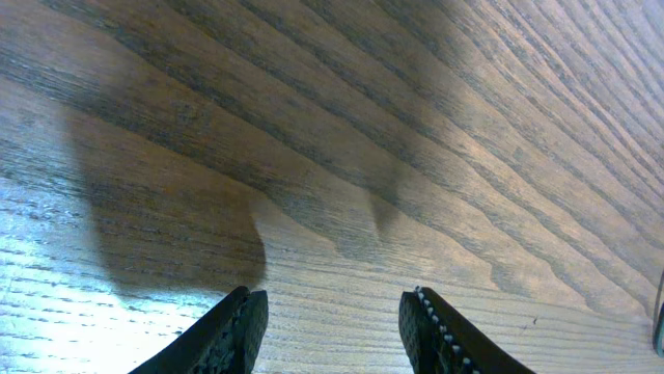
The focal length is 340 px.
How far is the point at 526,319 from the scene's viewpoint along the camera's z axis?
17.4 cm

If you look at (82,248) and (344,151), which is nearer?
(82,248)

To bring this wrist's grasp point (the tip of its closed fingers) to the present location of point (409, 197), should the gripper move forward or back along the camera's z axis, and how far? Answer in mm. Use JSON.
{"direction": "forward", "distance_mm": 22}

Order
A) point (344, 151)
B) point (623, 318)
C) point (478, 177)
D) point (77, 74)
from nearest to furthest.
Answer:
point (77, 74) < point (344, 151) < point (478, 177) < point (623, 318)

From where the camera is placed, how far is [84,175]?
3.01 inches

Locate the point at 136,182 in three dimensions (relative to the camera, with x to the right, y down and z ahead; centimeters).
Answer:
(-4.8, -0.1, 8.1)

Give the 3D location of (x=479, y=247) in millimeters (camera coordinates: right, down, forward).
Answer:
(61, 25, 141)

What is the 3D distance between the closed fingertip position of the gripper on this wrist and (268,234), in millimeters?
28

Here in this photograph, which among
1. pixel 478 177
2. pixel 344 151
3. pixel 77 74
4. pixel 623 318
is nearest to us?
pixel 77 74

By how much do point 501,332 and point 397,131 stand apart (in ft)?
0.417

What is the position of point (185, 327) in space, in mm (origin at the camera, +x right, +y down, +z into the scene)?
(-44, 41, 98)

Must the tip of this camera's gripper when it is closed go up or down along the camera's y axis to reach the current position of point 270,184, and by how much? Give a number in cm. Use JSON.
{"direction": "up", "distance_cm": 3.5}

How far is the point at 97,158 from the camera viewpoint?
0.251 ft

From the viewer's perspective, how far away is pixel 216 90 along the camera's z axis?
0.271 ft

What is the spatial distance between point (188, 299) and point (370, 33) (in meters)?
0.091

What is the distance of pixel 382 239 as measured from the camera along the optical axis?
11.8cm

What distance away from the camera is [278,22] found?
84mm

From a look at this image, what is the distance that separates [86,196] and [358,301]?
0.089 metres

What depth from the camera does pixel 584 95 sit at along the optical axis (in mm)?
140

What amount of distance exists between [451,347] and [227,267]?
6.4cm

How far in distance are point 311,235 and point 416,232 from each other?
0.041 m

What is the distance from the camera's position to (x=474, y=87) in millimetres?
115

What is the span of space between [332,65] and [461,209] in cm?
7.5

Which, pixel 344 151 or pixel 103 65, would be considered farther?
pixel 344 151

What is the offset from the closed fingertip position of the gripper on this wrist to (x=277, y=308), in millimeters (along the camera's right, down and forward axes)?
(-18, 5, 14)

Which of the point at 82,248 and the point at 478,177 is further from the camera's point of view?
the point at 478,177

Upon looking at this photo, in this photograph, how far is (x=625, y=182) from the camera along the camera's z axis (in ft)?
0.572
